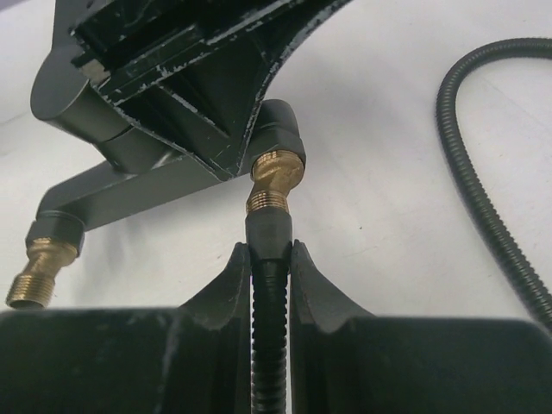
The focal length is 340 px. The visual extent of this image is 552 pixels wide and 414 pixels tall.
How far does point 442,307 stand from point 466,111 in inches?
6.14

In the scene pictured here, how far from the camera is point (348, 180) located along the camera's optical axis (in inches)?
9.78

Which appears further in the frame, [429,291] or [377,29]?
[377,29]

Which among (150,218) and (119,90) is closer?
(119,90)

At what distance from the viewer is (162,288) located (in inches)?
9.15

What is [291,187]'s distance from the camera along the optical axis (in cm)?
15.9

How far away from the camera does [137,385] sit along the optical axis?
0.03 meters

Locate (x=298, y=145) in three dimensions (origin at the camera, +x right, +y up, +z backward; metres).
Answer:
(0.010, 0.032, -0.162)

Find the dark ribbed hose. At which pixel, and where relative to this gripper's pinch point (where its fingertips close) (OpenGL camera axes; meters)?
[269, 328], offset (-0.001, -0.026, 0.025)

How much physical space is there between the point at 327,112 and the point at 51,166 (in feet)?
0.81

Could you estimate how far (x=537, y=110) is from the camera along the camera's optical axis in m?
0.25

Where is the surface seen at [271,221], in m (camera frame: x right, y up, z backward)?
(-0.002, -0.004, -0.140)

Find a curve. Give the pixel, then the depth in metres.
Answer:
[483,191], 0.221 metres

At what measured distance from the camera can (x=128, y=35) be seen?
10.7 centimetres

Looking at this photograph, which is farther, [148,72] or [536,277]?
[536,277]

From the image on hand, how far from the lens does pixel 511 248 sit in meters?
0.20

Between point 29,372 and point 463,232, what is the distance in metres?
0.24

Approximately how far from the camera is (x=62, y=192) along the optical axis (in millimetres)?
196

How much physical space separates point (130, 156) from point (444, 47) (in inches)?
11.01
